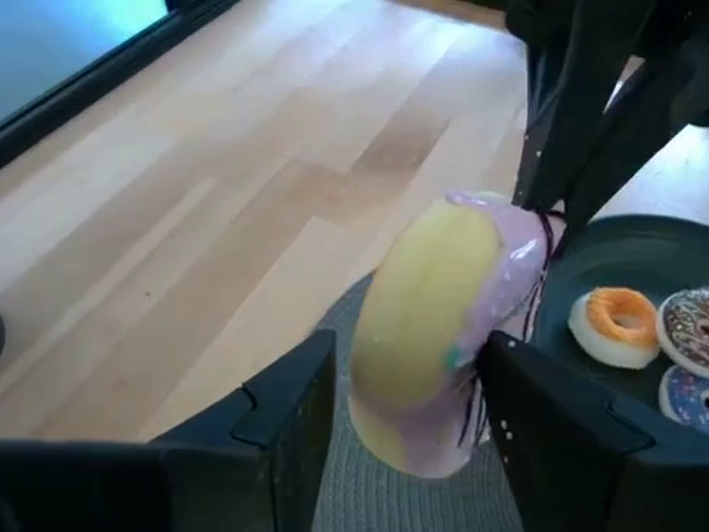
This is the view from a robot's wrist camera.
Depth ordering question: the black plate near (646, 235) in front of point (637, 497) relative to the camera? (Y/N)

N

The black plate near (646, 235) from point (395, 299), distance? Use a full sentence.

Between the black plate near (646, 235) and point (395, 299), the distance is 27.9 centimeters.

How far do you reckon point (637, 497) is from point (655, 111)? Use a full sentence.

Measured in 3D, the distance from point (637, 497) to point (655, 111) is 9.3 centimeters.

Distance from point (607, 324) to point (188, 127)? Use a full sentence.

The direct distance between point (188, 127) and point (607, 324) works out to 35.0 centimeters.

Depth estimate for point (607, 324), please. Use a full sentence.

Measured from the camera, point (607, 324) is 26.2 centimeters away.

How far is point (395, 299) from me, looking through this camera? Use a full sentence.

The camera is separated from point (395, 299) by 9.9 centimeters.

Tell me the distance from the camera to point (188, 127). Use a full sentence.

The camera's distance to point (188, 127) comes out to 40.7 centimeters.

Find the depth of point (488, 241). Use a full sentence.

Looking through the camera, point (488, 241) is about 9.6 centimeters away.

